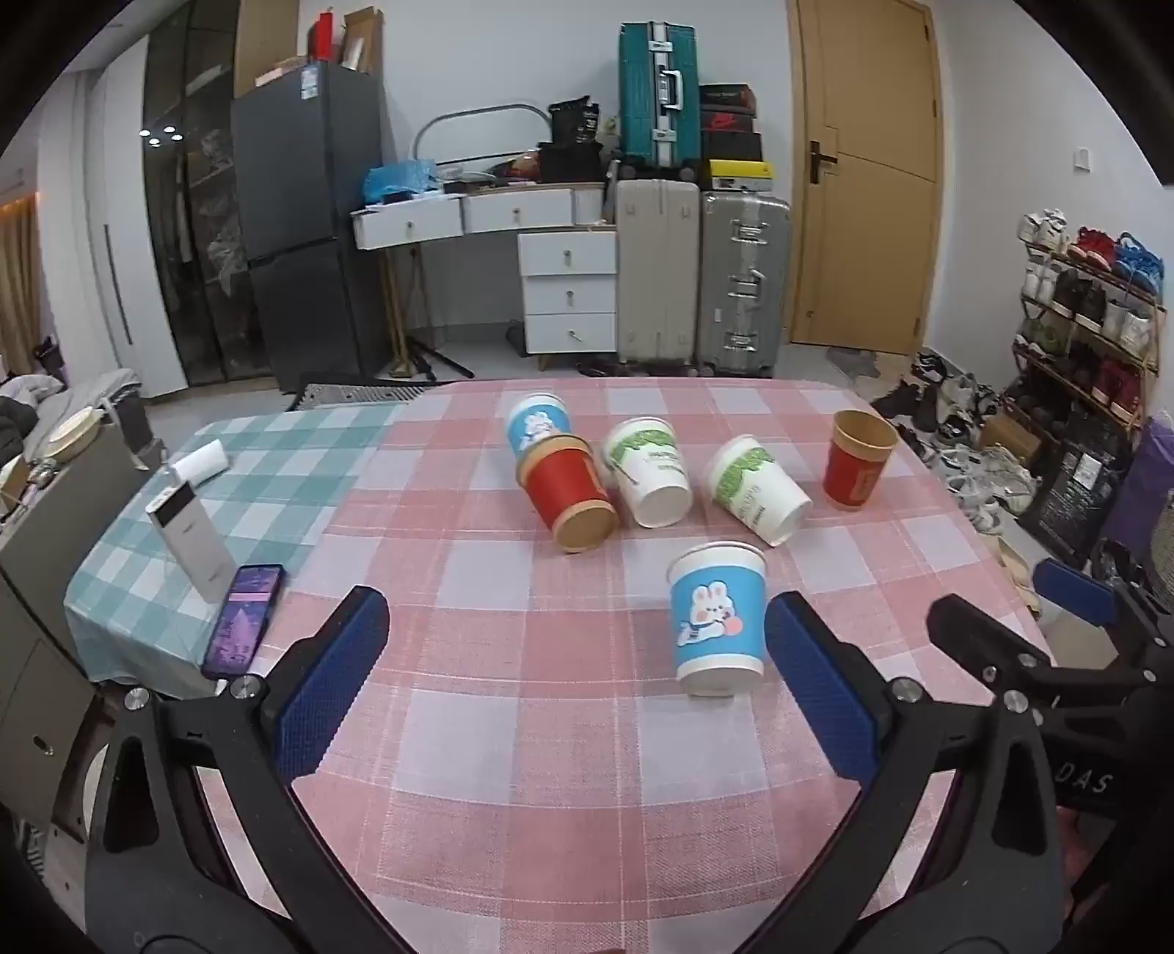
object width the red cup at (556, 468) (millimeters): 58
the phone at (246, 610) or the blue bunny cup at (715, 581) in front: blue bunny cup
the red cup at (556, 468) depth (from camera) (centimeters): 37.9
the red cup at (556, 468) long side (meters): 0.103
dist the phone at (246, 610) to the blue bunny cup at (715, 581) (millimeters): 495
